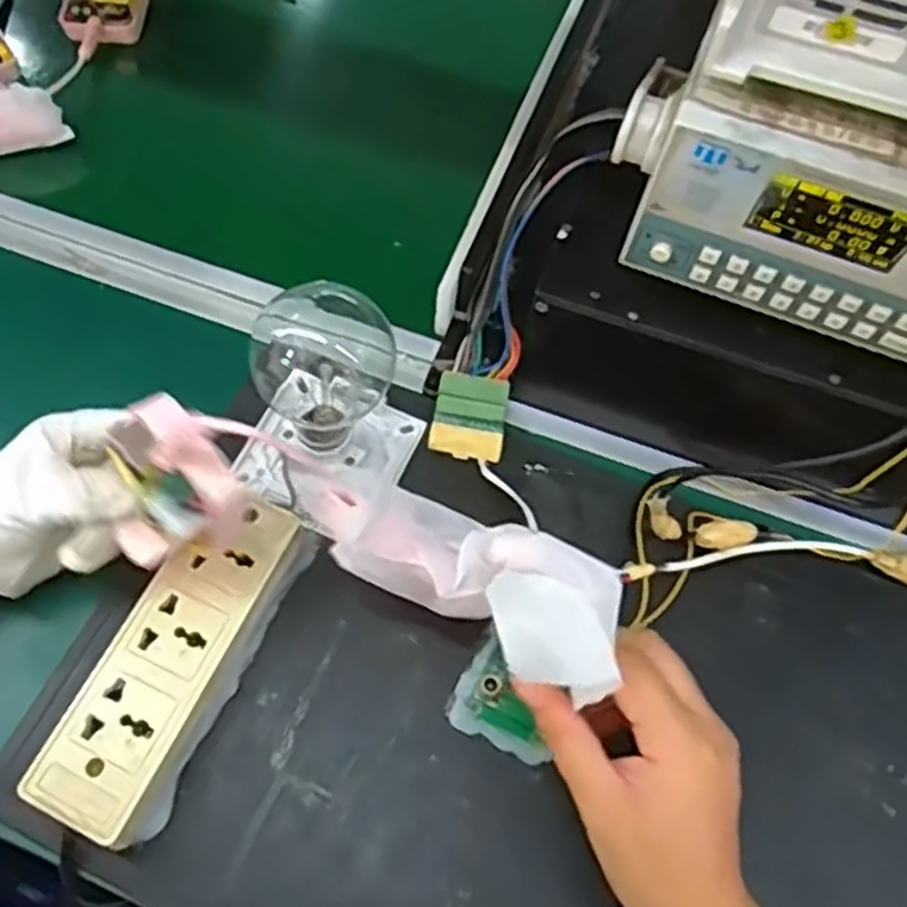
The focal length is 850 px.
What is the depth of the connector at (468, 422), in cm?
48.8
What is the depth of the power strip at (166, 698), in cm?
41.5
